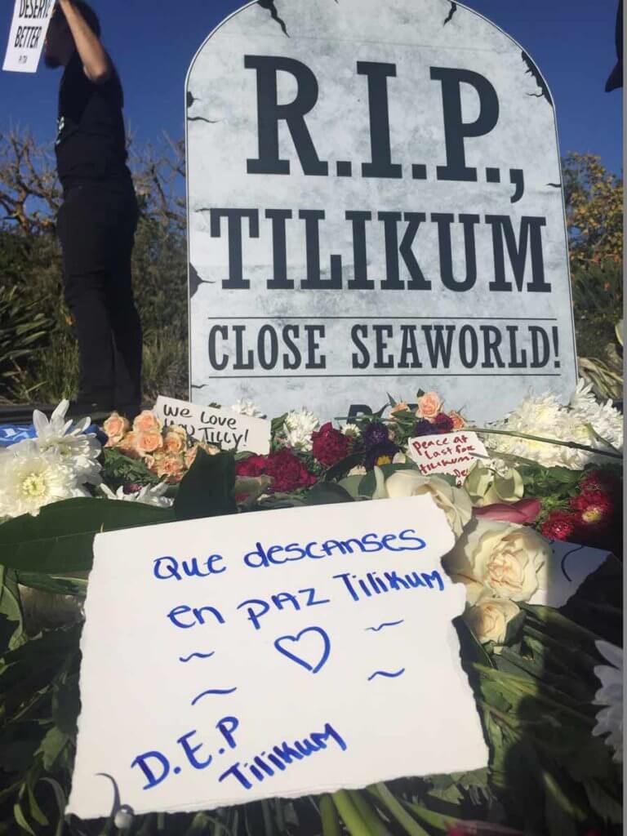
Let me know the depth of the black trousers at (102, 292).
(A) 711cm (B) 1230cm (C) 411cm
(C)
